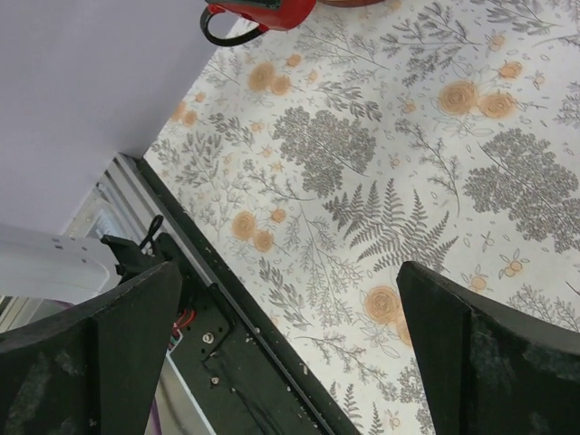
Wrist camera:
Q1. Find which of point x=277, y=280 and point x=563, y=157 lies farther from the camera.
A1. point x=277, y=280

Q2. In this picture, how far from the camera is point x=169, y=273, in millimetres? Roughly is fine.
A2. I'd estimate 138 mm.

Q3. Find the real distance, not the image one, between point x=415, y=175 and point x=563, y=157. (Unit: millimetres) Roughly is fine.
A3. Around 136 mm, point to point.

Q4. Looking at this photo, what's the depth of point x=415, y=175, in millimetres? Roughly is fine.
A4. Approximately 431 mm.

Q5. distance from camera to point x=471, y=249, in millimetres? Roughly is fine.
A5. Depth: 388 mm.

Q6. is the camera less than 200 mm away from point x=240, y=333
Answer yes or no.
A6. No.

